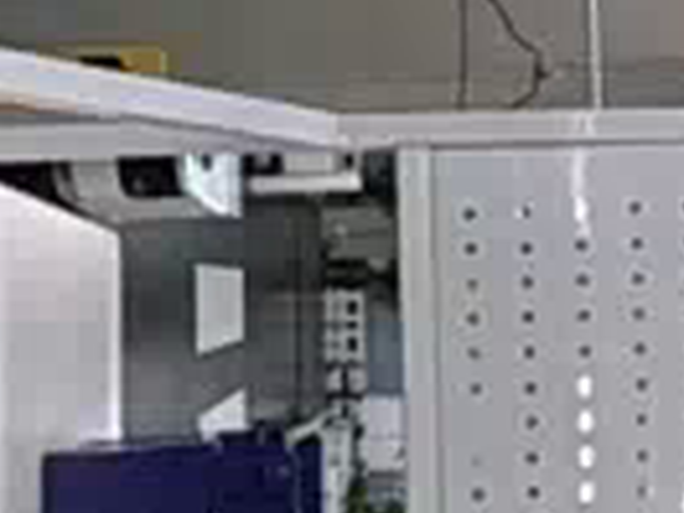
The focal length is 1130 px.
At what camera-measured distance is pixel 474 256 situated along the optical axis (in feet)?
1.70

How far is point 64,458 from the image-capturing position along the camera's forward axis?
1.41 m

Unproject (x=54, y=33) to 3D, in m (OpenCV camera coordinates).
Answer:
(-0.591, -0.457, 2.292)

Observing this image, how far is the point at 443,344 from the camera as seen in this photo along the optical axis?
0.52m

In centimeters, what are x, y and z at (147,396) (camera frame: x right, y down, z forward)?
(-50.9, 36.6, 291.6)

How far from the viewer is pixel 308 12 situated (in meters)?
2.25

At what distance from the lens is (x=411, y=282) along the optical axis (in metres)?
0.52

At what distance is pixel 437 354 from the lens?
1.699ft

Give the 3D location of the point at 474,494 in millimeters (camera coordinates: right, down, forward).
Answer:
(61, 110, 519)

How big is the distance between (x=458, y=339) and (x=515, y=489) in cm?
7.4

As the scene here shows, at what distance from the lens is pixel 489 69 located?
2.22 meters

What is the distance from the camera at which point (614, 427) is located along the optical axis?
1.693 ft

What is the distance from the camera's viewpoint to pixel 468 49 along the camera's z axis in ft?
7.29
